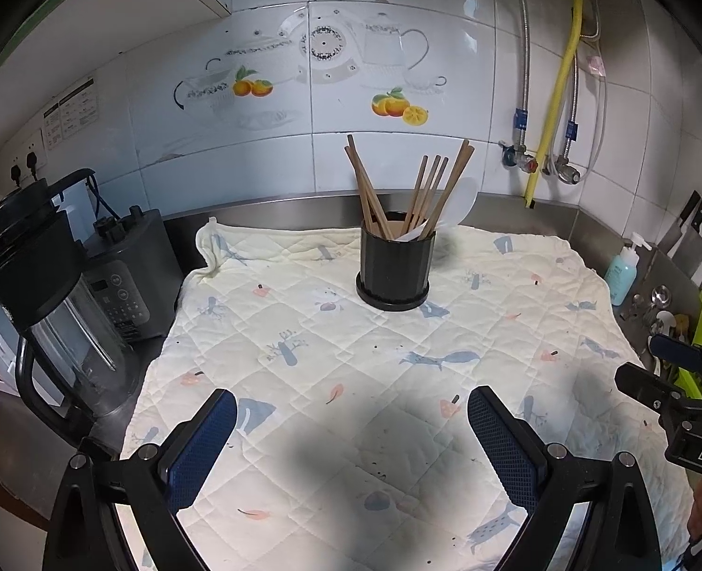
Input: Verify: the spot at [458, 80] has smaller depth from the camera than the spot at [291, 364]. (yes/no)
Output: No.
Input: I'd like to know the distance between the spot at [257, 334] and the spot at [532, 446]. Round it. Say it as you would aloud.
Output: Thirty-six centimetres.
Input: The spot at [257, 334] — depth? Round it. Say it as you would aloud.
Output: Thirty-seven centimetres.
